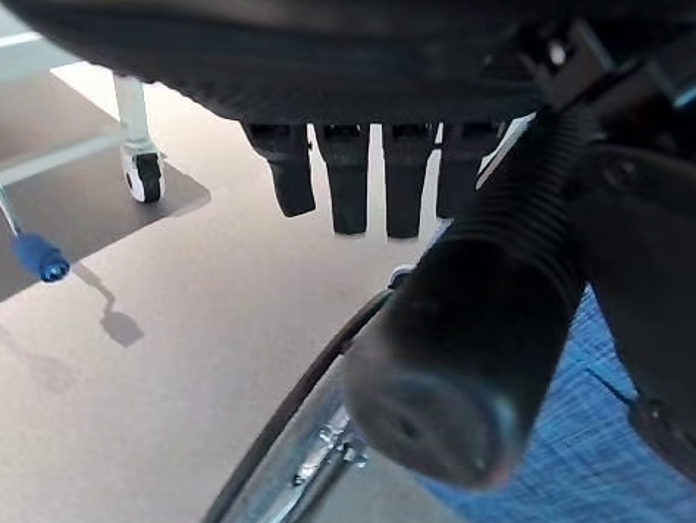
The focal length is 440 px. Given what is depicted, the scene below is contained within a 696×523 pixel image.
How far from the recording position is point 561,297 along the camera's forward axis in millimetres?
63

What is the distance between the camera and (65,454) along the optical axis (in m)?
0.603

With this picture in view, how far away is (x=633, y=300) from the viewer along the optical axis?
0.058 m

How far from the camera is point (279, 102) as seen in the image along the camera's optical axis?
7.6 cm

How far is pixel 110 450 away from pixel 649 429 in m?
0.693

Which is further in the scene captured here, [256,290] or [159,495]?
[256,290]

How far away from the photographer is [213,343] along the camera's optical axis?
763 mm

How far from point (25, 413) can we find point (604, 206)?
0.756 m

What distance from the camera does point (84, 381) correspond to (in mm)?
669

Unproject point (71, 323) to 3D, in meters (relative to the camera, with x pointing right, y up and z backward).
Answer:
(-0.419, -0.095, -0.720)

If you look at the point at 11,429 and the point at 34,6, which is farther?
the point at 11,429

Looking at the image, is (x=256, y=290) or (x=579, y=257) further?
(x=256, y=290)

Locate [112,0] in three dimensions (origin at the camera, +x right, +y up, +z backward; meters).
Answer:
(-0.026, 0.029, -0.053)

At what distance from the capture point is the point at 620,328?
0.063 metres

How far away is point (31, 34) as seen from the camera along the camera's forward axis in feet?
1.530

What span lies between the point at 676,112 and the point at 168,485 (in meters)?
0.699

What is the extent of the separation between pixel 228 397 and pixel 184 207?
1.455 feet
